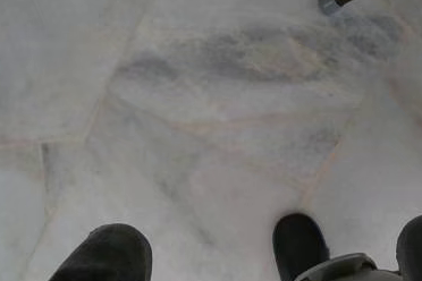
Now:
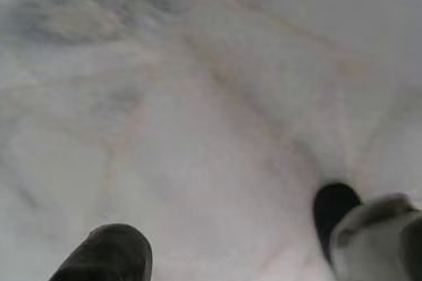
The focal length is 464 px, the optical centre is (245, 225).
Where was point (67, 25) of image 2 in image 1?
[263, 62]
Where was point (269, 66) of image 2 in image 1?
out of view
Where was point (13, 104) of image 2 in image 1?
[198, 139]
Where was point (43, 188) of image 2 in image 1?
[224, 227]
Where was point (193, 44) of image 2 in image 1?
[397, 88]
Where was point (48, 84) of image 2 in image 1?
[238, 120]
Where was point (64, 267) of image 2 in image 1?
on the gripper
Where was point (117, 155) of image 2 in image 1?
[308, 197]
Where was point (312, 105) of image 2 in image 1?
out of view
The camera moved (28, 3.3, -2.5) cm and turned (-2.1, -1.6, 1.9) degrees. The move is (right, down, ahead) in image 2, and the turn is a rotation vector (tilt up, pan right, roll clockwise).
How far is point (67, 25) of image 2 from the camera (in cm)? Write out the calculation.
Match in image 1: (263, 62)
Lens distortion: small
With the camera's turn undone = (263, 62) rotated by (2.1, 1.6, -1.9) degrees = (271, 42)
Shift in x = 271 − 67 = 204 px
Pixels from centre = 271 − 245 = 26 px
Depth = (focal length × move right − pixels from centre × move ahead) / shift = (464 × 28 − 26 × (-2.5)) / 204 = (12992 − (-65)) / 204 = 13057 / 204 = 64.0 cm
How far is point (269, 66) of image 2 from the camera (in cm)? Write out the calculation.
Match in image 1: out of view, so can't triangulate
Depth by eye ≈ 61.0 cm
